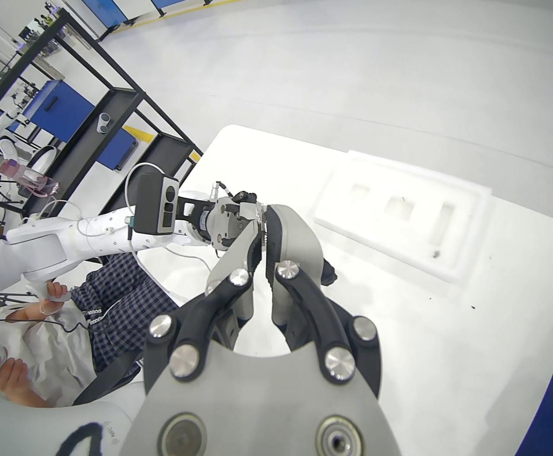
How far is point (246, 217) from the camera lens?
236 millimetres

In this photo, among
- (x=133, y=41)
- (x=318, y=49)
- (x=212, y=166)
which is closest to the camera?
(x=212, y=166)

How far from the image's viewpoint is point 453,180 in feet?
1.353

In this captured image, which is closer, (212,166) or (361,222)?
(361,222)

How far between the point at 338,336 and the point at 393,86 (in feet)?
5.900

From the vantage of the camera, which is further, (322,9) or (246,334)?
(322,9)

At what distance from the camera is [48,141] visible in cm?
248.1

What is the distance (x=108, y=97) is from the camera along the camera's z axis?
3.344ft

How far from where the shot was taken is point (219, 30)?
2.606m

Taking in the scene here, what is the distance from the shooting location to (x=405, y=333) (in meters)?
0.384

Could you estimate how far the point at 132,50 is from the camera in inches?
140.07

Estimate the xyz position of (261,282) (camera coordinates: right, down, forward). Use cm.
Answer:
(-2.1, 15.9, 51.7)

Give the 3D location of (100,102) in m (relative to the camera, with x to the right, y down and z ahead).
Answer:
(-0.865, -0.597, 1.014)

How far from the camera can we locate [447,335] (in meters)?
0.359

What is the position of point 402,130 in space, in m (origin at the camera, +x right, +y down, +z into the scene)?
(0.812, -0.537, 1.204)

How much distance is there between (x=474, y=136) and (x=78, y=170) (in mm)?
1951

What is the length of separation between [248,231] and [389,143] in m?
1.391

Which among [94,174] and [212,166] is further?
[94,174]

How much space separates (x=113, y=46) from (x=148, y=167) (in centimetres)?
511.4

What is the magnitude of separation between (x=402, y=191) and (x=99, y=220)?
602 millimetres

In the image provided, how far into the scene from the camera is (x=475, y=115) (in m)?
1.070

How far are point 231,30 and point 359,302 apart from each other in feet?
11.049

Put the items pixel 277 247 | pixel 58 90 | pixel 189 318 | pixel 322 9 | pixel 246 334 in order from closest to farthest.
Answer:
1. pixel 189 318
2. pixel 277 247
3. pixel 246 334
4. pixel 58 90
5. pixel 322 9
